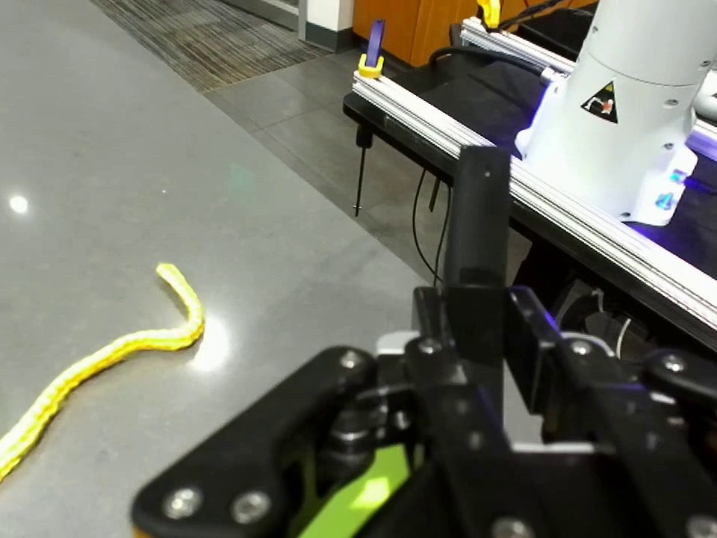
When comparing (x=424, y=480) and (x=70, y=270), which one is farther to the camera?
(x=70, y=270)

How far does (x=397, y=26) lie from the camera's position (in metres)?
2.480

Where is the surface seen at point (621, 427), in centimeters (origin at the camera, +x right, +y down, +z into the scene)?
(4.5, 2.7, 9.2)

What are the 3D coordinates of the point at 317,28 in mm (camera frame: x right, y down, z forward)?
(-207, -1211, 2773)

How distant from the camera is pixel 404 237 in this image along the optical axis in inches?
71.13

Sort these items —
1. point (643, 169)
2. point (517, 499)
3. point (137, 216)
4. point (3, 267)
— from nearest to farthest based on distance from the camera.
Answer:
point (517, 499), point (3, 267), point (137, 216), point (643, 169)

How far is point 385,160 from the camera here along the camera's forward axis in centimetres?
210.1

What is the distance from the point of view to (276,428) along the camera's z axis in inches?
3.85

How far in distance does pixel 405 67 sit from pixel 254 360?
2493 millimetres

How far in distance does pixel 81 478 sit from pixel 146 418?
0.039 m

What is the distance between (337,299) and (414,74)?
1.602 feet

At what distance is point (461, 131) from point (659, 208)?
0.718ft

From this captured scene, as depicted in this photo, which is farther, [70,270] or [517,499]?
[70,270]

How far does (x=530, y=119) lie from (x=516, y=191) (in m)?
0.165

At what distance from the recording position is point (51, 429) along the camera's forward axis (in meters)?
0.278

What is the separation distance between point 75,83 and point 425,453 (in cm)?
53.2

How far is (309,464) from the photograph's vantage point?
0.111 m

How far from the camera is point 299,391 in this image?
0.357 ft

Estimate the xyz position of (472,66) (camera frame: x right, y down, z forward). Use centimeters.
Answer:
(16.0, -28.4, 76.2)

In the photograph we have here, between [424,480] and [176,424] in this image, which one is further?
[176,424]

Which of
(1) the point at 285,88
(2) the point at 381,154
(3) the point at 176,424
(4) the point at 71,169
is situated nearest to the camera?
(3) the point at 176,424

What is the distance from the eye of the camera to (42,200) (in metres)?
0.397

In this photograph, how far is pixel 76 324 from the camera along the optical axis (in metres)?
0.326
